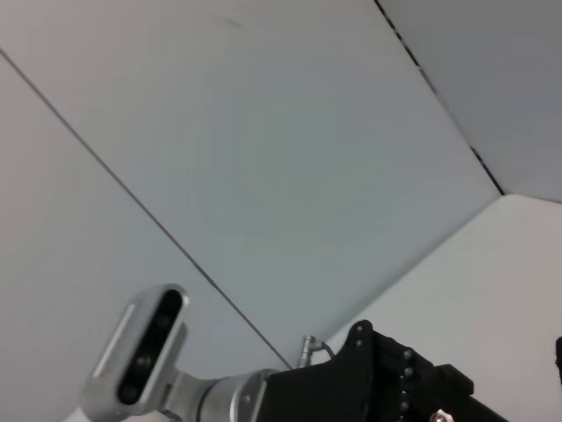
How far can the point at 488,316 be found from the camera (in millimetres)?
590

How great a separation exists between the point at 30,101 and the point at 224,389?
0.459 m

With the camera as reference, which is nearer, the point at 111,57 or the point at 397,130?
the point at 111,57

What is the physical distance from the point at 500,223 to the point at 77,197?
553mm

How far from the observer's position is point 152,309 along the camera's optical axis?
36.0cm

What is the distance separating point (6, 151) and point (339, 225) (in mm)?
435

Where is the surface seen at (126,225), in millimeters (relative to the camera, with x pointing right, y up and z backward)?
(-207, -17, -689)

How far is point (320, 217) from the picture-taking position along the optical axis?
2.449 ft

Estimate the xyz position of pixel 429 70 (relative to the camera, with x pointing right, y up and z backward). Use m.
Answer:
(0.195, 0.193, -0.729)

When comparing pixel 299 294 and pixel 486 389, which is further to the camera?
pixel 299 294

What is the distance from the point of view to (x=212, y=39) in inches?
26.35

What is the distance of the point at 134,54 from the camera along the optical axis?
65.3cm

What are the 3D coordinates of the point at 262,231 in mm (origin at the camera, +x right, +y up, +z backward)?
(-33, -27, -732)

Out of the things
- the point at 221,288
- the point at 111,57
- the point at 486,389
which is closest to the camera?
the point at 486,389

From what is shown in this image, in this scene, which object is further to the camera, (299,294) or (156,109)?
(299,294)

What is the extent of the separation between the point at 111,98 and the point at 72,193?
12.8cm

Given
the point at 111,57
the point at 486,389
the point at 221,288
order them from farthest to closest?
the point at 221,288, the point at 111,57, the point at 486,389

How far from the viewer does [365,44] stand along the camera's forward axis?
71.3 centimetres

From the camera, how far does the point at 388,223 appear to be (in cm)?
77.0

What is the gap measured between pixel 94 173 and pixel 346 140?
1.092ft

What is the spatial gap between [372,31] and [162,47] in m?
0.275

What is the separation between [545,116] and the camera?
1.933 ft

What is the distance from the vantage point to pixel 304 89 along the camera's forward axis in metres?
0.707
